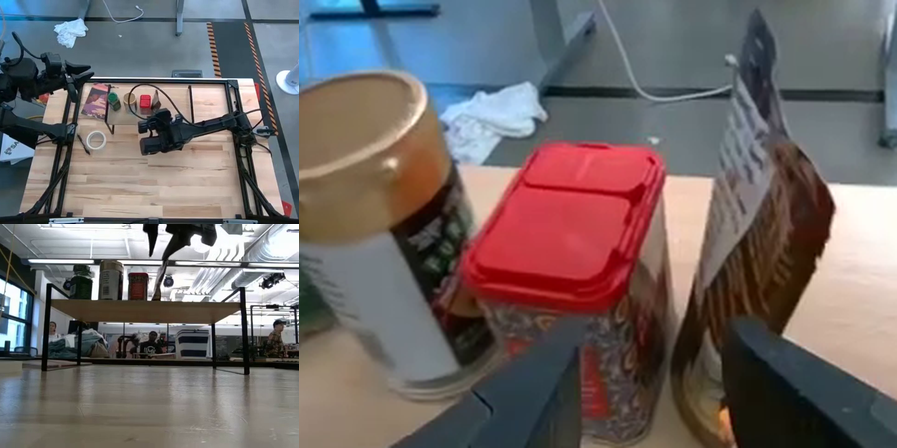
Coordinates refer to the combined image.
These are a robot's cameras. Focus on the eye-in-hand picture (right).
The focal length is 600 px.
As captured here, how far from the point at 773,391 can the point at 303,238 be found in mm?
146

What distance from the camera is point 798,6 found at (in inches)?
97.48

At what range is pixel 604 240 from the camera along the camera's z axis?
0.165 metres

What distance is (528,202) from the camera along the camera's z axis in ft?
0.596

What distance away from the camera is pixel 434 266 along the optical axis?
189 millimetres

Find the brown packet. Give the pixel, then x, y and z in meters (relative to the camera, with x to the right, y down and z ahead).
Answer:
(752, 227), at (0.040, 0.001, 0.153)

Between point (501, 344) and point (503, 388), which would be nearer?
point (503, 388)

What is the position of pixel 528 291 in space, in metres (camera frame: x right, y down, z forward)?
(-0.018, 0.018, 0.160)

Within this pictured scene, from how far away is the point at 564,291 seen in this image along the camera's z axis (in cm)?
15.8

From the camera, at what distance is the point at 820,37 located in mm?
2261

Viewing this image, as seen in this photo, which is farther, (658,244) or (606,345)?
(658,244)

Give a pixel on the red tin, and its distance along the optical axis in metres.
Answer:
[617, 357], 0.170 metres

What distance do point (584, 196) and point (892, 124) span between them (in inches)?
69.71

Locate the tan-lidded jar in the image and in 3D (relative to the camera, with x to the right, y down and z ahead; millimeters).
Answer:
(410, 283), at (-59, 19, 187)

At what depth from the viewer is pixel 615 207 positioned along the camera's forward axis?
0.175 meters

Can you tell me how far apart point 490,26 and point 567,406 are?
2.889 m

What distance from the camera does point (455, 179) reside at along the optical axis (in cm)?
19.2

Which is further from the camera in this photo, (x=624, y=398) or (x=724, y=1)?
(x=724, y=1)

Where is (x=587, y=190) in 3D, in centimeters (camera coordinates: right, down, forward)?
(-0.3, -1.0, 18.2)

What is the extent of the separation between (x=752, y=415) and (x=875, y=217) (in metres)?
0.208
